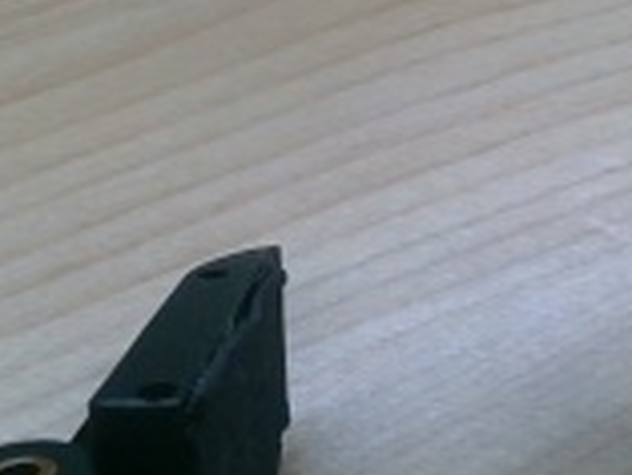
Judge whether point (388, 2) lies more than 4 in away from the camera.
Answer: yes
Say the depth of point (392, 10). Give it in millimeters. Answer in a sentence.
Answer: Measured from the camera, point (392, 10) is 160 mm away.
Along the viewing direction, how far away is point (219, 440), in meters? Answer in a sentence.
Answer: The camera is separated from point (219, 440) by 0.073 m.
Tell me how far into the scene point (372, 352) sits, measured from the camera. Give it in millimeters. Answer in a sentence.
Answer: Point (372, 352) sits 119 mm from the camera.
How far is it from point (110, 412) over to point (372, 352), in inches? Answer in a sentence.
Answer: The Euclidean distance from point (110, 412) to point (372, 352) measures 2.2 in.
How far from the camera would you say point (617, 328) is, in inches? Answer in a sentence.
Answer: From the viewpoint of this photo, point (617, 328) is 4.7 in away.
